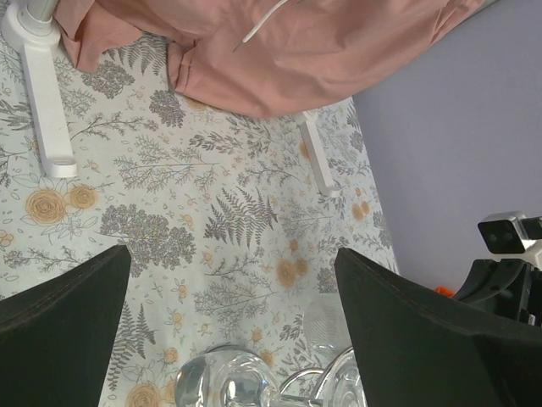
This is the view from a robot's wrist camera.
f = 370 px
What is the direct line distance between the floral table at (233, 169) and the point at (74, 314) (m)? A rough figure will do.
0.50 m.
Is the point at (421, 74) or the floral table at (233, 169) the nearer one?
The floral table at (233, 169).
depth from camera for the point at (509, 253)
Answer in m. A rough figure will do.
0.42 m.
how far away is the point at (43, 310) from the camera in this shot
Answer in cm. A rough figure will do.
8 cm.
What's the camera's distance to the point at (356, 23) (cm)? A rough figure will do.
47 cm.
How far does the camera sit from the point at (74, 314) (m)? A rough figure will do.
0.09 m.
